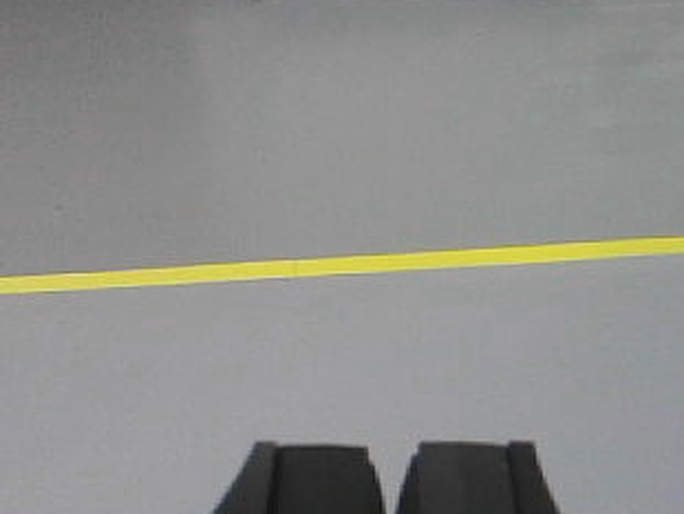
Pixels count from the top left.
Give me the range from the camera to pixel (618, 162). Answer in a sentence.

In camera coordinates, pixel (618, 162) has a depth of 6.9ft.

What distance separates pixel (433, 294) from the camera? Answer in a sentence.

The distance from the camera to pixel (433, 294) is 5.8ft.

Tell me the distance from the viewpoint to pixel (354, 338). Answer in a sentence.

Relative to the camera, pixel (354, 338) sits at a depth of 5.5ft.

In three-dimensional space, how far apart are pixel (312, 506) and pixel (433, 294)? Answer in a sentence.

distance from pixel (312, 506) to pixel (433, 294) is roughly 5.4ft

